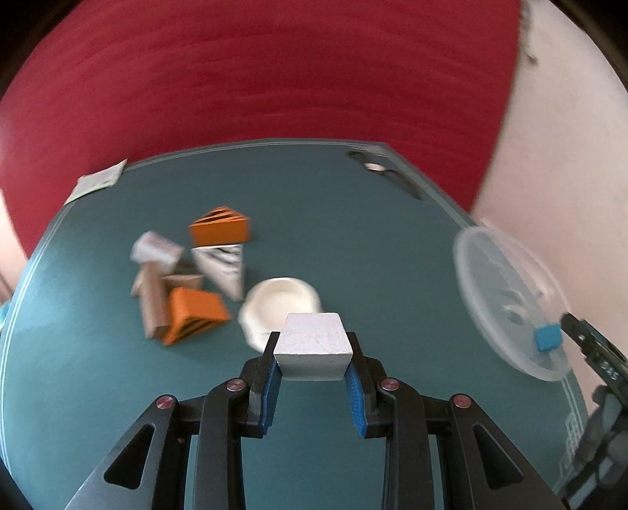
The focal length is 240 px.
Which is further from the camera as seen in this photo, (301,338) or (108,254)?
(108,254)

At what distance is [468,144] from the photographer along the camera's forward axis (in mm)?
573

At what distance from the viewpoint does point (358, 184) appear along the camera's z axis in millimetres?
355

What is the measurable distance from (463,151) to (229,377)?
839mm

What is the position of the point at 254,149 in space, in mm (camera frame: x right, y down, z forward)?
(-119, -249, 417)

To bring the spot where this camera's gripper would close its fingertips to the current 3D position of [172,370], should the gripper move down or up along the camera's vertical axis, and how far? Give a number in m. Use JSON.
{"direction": "down", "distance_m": 0.034}

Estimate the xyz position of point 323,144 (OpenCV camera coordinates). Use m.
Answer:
(0.017, -0.284, 0.465)

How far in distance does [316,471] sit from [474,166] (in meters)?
0.911

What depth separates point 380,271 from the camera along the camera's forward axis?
0.235 m

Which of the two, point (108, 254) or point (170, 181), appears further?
point (170, 181)

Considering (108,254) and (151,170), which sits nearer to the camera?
(108,254)

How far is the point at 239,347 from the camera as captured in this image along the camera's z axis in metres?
0.169

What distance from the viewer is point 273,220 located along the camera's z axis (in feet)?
0.891

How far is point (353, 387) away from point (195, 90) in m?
0.575

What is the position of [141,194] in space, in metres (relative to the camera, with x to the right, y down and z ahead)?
(-0.275, -0.131, 0.297)

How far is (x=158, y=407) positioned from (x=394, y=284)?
0.213 meters

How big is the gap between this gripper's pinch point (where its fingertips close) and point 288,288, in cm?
6.4

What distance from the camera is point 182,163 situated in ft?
1.209

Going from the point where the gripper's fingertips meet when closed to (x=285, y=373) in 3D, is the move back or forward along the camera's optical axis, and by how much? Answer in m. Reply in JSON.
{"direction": "back", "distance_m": 0.032}

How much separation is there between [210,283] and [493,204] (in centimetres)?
99.6

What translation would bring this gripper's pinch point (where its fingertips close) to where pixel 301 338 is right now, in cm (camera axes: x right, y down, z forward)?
(-0.6, -0.8, -2.9)

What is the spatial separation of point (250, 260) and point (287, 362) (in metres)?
0.150

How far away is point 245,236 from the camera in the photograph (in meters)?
0.234

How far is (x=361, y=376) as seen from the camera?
0.267 ft

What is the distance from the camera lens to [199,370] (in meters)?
0.152

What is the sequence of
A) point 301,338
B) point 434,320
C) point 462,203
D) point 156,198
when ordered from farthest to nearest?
point 462,203
point 156,198
point 434,320
point 301,338

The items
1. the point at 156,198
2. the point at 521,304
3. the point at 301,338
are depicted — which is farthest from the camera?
the point at 156,198
